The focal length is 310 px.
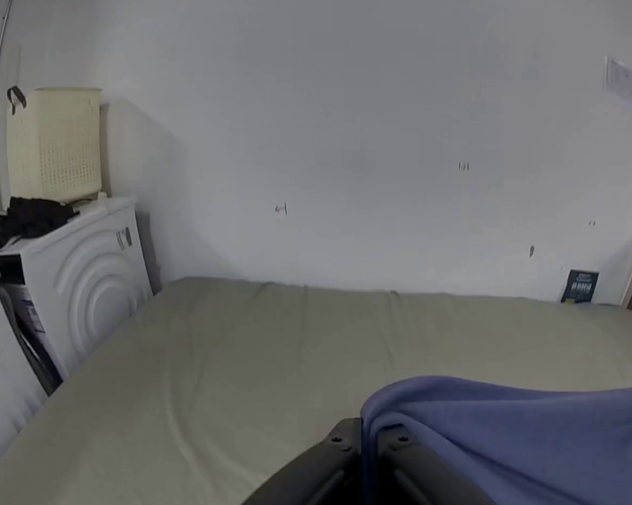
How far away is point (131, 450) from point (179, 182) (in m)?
0.98

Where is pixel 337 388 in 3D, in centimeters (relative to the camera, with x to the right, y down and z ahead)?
(4.0, 30.0, 63.0)

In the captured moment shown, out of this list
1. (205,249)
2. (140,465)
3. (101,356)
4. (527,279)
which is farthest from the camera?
(205,249)

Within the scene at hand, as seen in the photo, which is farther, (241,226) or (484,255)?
(241,226)

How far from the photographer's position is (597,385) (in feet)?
1.68

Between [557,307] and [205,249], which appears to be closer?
[557,307]

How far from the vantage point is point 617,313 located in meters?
0.81

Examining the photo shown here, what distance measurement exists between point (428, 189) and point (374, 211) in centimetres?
20.3

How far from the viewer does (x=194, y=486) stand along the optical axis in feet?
1.33

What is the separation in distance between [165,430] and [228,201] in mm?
843

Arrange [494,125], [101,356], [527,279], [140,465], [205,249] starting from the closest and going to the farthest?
[140,465] → [101,356] → [494,125] → [527,279] → [205,249]

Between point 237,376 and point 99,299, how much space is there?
63.5cm

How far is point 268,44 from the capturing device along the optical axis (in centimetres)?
93.1

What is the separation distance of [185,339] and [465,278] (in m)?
0.99

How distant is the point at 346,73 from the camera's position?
0.93 meters

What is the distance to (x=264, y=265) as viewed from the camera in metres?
1.22

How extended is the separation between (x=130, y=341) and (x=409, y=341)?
808mm

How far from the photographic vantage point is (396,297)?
3.357 ft

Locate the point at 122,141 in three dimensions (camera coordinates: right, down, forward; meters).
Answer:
(-0.865, -0.503, 1.150)

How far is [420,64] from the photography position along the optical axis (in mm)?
865

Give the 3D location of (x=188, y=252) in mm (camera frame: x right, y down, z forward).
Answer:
(-550, -11, 1266)

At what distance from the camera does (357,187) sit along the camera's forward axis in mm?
1048
